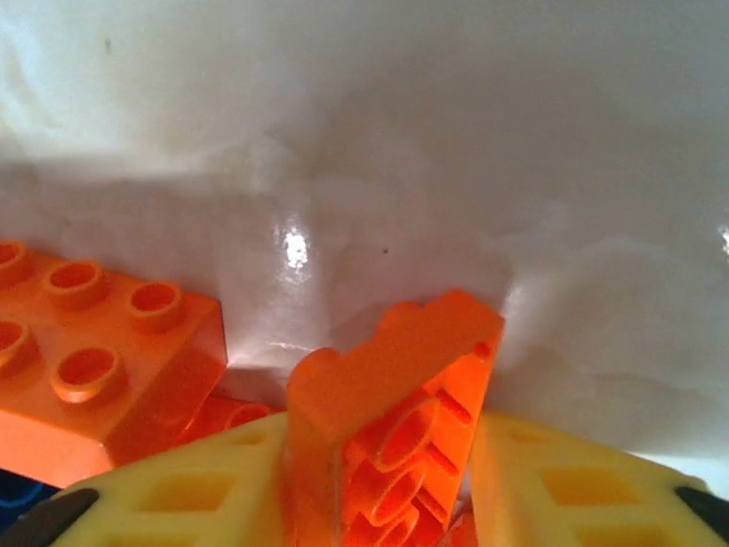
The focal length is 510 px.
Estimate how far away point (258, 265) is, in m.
0.086
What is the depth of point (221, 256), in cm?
8.7
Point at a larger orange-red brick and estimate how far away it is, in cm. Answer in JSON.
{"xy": [98, 361], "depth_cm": 7.6}
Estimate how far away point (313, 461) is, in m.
0.068
